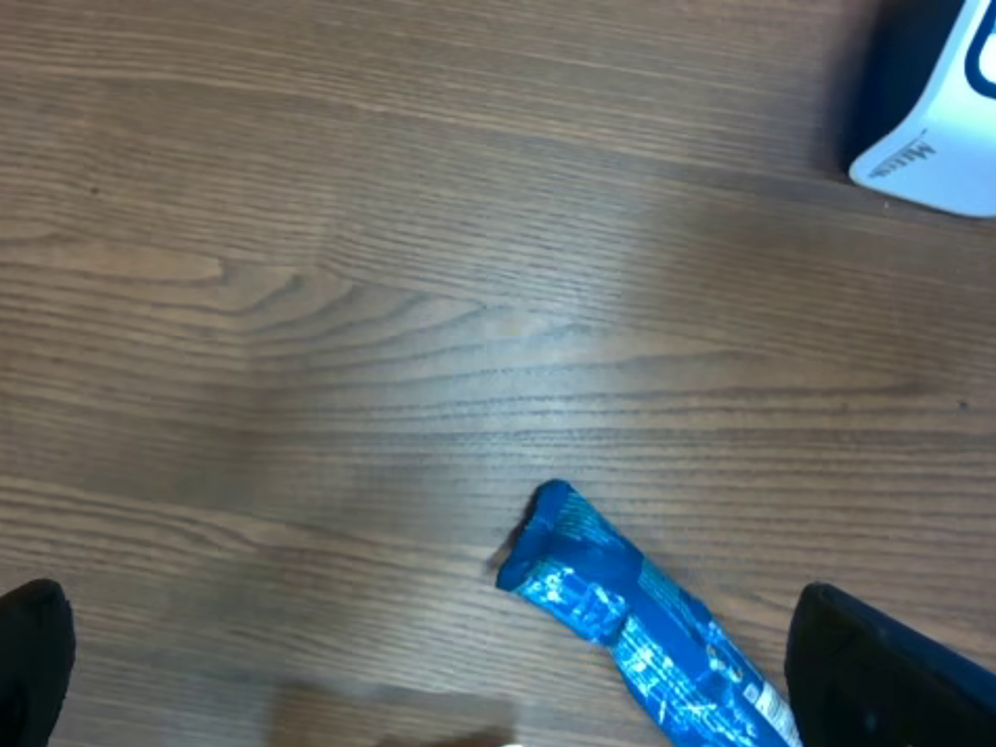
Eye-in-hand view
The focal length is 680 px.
Measured from the fingertips, the blue packet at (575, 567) is 9 inches away.
